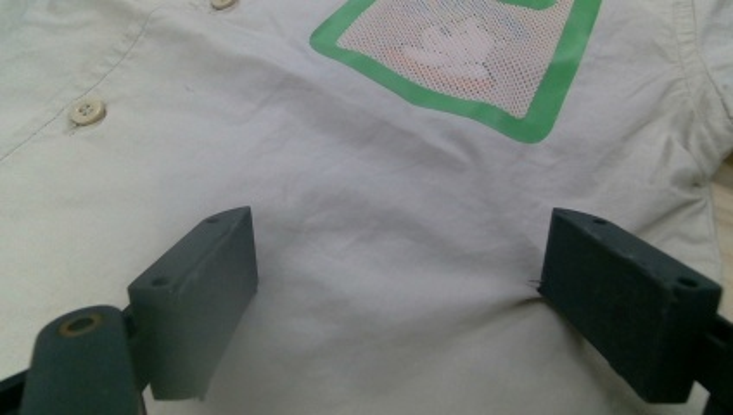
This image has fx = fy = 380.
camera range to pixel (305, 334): 3.6 in.
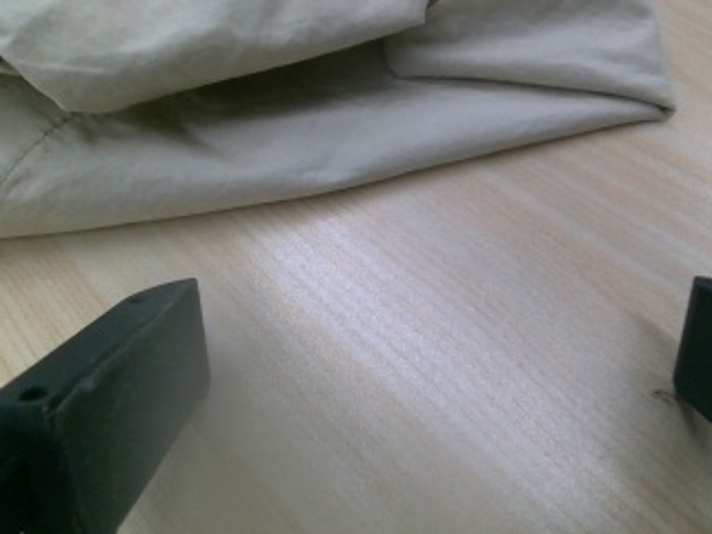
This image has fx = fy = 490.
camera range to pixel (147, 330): 3.0 in.
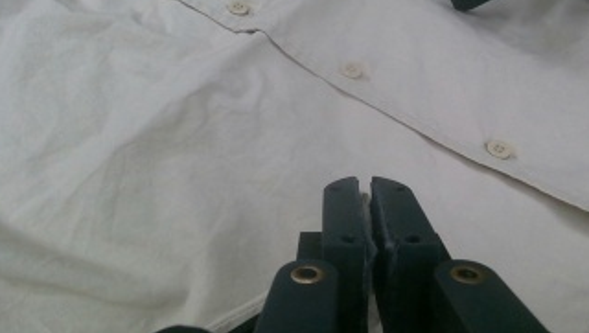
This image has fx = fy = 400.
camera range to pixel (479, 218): 6.1 in.
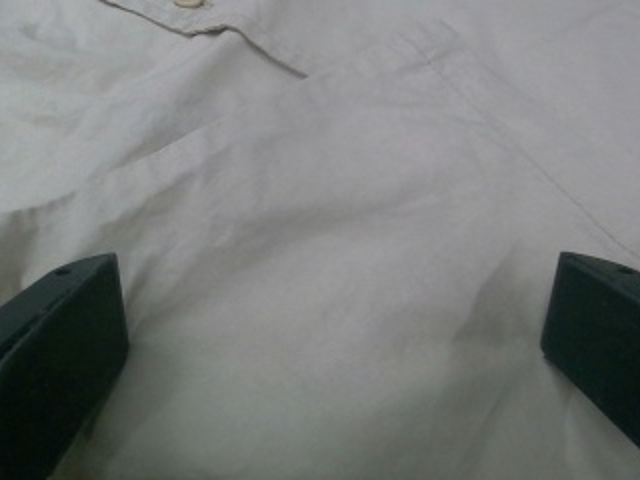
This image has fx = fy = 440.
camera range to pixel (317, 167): 4.3 in.
